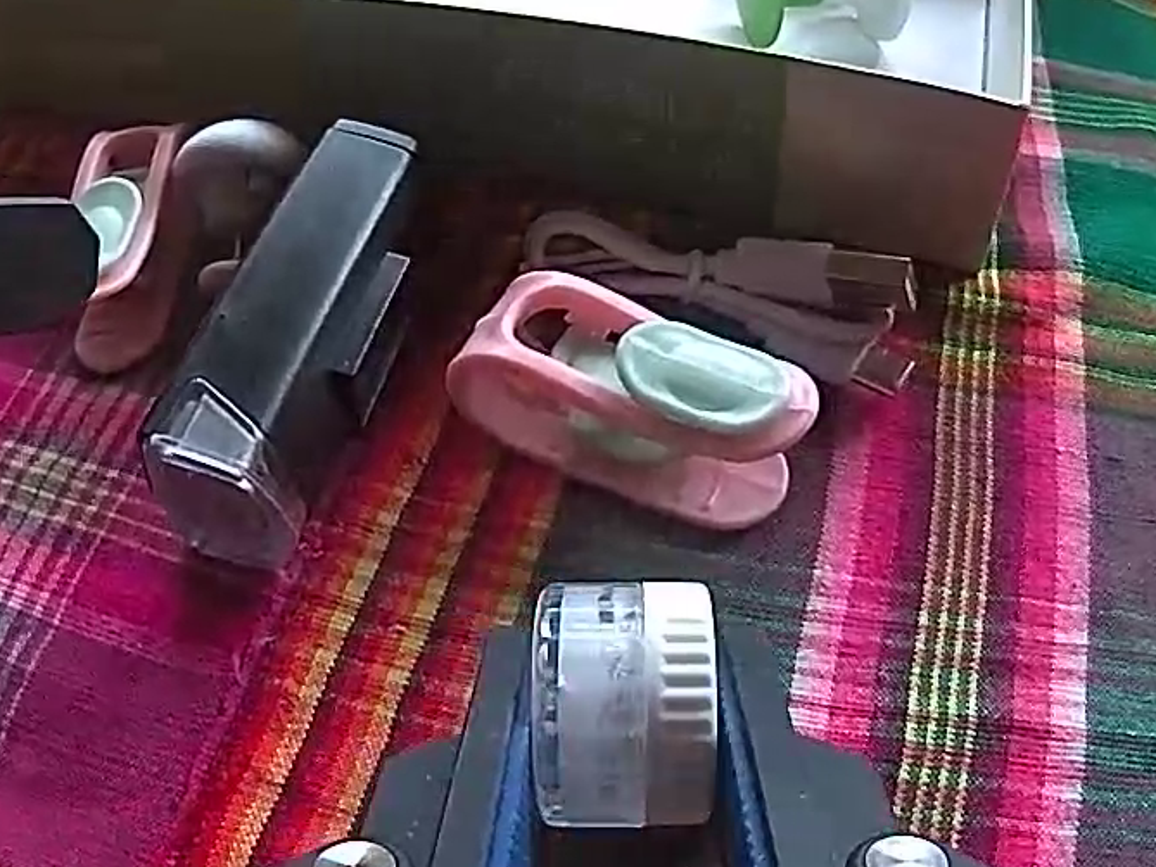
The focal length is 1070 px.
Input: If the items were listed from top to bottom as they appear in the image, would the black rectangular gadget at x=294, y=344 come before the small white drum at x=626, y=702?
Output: yes
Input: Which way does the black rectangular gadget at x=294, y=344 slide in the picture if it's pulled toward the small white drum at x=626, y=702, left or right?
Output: right
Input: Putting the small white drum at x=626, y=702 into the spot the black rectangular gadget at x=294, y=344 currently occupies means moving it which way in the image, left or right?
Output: left
